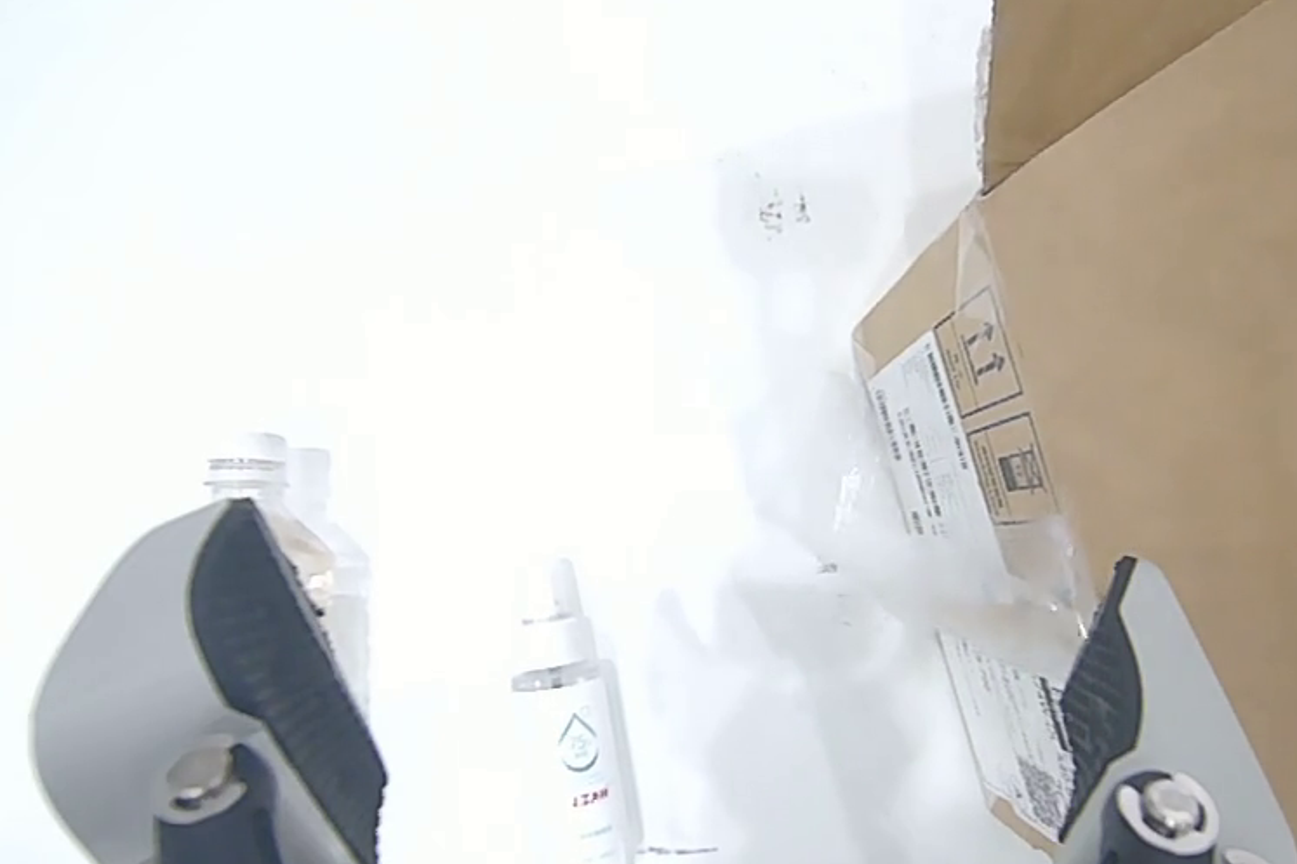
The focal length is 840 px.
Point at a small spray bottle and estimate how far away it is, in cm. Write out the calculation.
Pixel: (578, 814)
Endpoints: (519, 738), (613, 719)
Size in the image = √((613 − 519)² + (738 − 719)²) = 96 px
True size ≈ 3.9 cm
Depth = focal length × true size / size in the image = 840 × 3.9 / 96 = 34.1 cm
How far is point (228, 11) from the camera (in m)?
0.373
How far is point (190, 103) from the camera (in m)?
0.371
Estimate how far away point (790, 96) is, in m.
0.390
